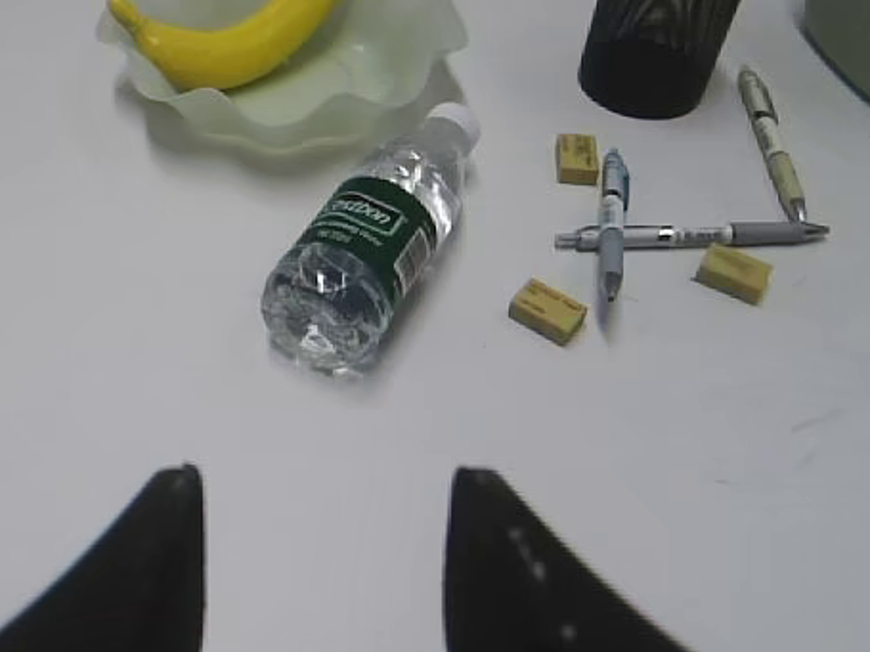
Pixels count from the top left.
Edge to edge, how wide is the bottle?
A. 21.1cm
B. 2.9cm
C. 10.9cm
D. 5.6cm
D
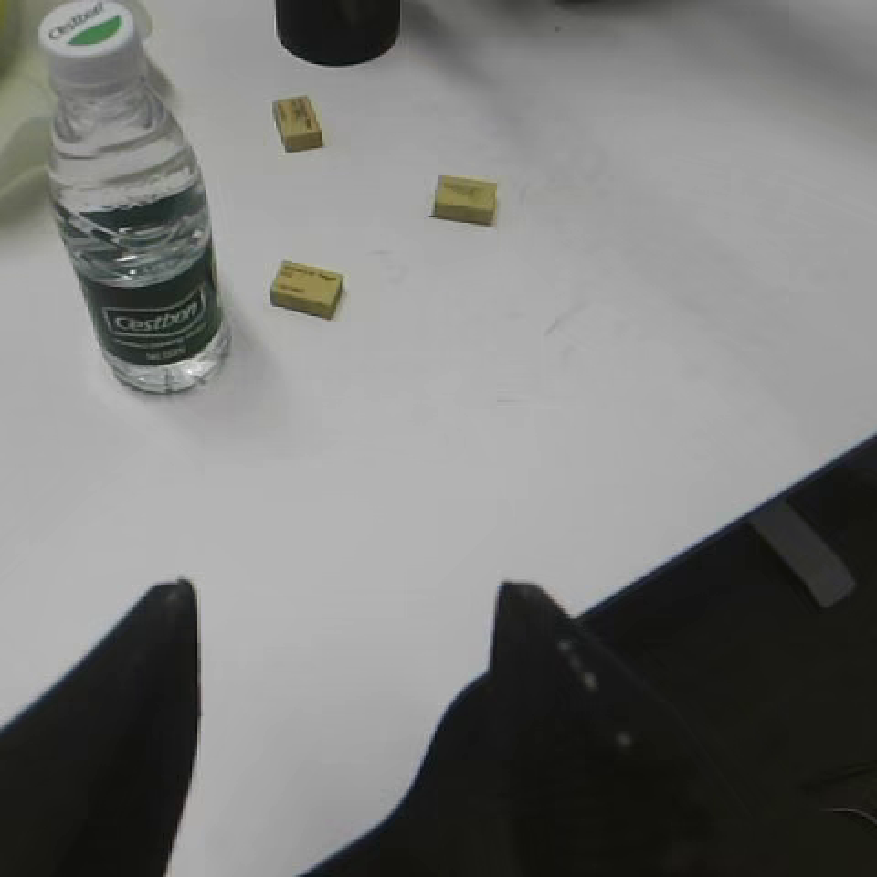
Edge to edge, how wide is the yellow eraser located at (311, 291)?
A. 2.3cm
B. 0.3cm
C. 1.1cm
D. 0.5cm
A
